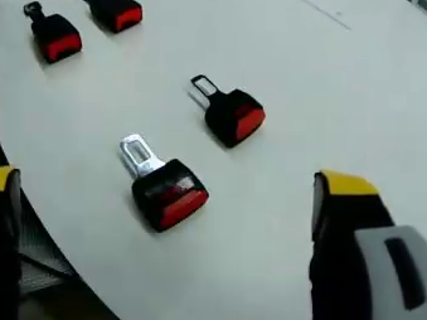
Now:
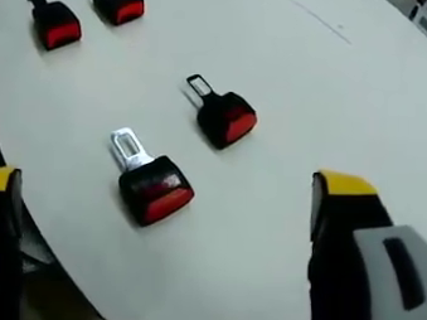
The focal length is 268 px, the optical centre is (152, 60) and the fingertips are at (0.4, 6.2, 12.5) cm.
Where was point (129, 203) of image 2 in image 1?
[143, 209]
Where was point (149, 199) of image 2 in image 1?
[164, 204]
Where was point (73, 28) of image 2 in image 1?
[73, 39]
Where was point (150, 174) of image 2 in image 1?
[162, 179]
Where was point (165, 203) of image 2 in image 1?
[180, 207]
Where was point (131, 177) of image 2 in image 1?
[144, 183]
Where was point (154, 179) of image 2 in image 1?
[167, 183]
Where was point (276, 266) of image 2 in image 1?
[290, 262]
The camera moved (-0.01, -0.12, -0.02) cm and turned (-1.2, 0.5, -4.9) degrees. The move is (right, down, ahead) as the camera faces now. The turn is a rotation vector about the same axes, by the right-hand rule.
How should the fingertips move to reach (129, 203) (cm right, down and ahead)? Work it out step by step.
Same point in image 1: (143, 209)
Lens distortion: too large to triangulate
Estimated depth ≈ 19.5 cm
Right of the camera ≈ -1.9 cm
Down from the camera ≈ 11.7 cm
From the fingertips = (right, down, depth) - fingertips = (-1.9, 11.7, 19.5) - (0.4, 6.2, 12.5) = (-2.3, 5.5, 7.0) cm
If I closed now, would that point be between the fingertips? no
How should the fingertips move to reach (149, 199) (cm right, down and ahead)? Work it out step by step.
Same point in image 1: (164, 204)
Lens distortion: too large to triangulate
Estimated depth ≈ 18.6 cm
Right of the camera ≈ -0.2 cm
Down from the camera ≈ 10.7 cm
From the fingertips = (right, down, depth) - fingertips = (-0.2, 10.7, 18.6) - (0.4, 6.2, 12.5) = (-0.6, 4.5, 6.1) cm
If I closed now, would that point be between the fingertips? no
